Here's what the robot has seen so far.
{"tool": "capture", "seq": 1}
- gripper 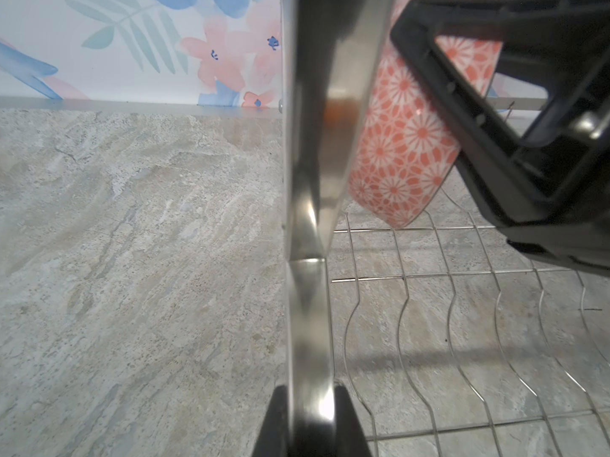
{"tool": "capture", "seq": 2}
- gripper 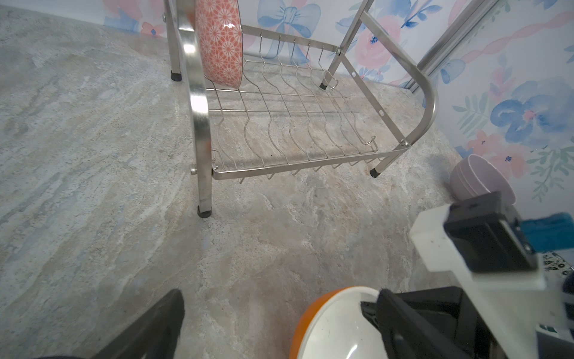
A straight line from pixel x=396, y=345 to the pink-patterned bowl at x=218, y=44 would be 26.9 centimetres long.
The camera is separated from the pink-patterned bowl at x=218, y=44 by 21.7 centimetres.
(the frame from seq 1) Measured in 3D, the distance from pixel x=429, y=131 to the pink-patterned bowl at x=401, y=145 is 1.1 centimetres.
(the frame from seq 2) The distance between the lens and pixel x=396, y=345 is 8.1 centimetres.
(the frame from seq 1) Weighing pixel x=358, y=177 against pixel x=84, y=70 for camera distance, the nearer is pixel x=358, y=177.
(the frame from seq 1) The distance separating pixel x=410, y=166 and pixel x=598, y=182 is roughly 5.7 centimetres.
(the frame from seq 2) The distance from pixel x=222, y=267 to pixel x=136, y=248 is 8.6 centimetres.
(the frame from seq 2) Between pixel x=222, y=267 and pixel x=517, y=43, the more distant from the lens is pixel x=517, y=43.
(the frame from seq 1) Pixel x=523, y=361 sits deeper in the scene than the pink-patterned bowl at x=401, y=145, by 10.4 centimetres.
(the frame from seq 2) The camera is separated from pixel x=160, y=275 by 19.6 centimetres.
